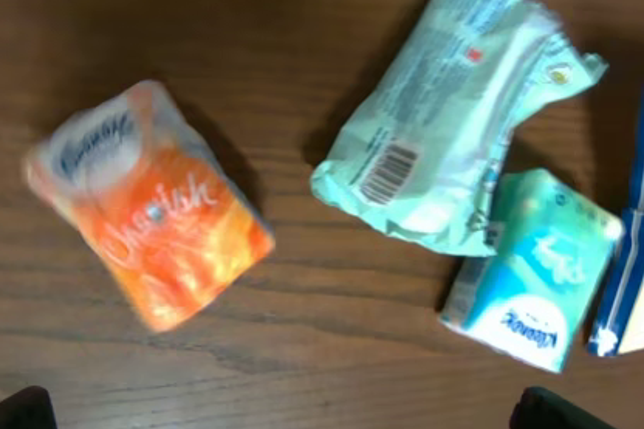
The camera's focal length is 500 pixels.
1. Which side of the orange tissue pack near [152, 203], left or right as the camera sees it, would you poke so that it slides farther from the teal tissue pack near [533, 267]?
right
2. Suppose the teal tissue pack near [533, 267] and the orange tissue pack near [152, 203] swapped spots. In the image, which side of the orange tissue pack near [152, 203] would the teal tissue pack near [533, 267] then be on: right or left?
left
3. Measuring in pixels up from the bottom edge of the photo, is the green packet near [446, 107] at a lesser height than the orange tissue pack near [152, 203]?
no
